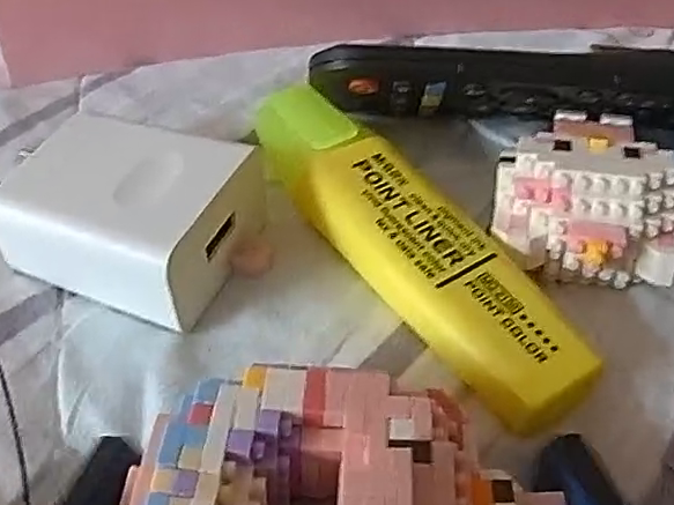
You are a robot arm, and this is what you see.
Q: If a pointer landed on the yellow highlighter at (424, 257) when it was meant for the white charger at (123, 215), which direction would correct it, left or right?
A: Left
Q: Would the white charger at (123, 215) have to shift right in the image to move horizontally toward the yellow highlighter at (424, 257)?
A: Yes
